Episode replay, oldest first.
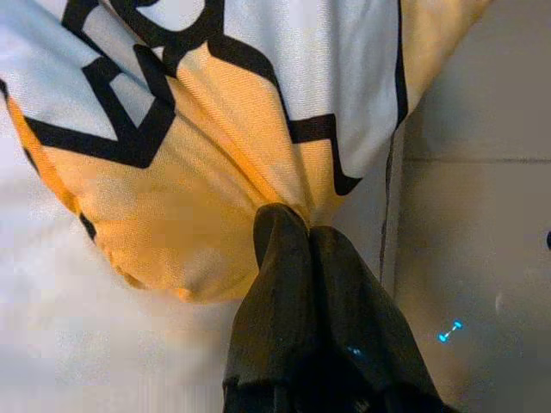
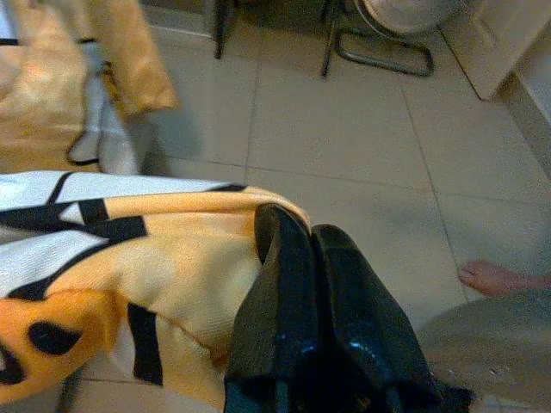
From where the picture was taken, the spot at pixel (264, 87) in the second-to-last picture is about 9.7 cm away.
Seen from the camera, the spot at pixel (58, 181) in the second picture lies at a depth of 12.5 cm.
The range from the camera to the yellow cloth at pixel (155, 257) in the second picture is 9.8 cm.
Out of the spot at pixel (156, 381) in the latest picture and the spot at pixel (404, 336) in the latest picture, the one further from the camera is the spot at pixel (156, 381) in the latest picture.
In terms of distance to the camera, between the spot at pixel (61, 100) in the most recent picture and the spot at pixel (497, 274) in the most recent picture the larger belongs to the spot at pixel (497, 274) in the most recent picture.
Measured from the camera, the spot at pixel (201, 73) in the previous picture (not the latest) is 9.8 cm away.
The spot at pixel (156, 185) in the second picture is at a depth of 12.3 cm.
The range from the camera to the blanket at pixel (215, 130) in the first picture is 10.3 cm.
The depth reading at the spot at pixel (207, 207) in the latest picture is 10.9 cm.
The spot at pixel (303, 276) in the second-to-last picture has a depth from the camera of 6.9 cm.
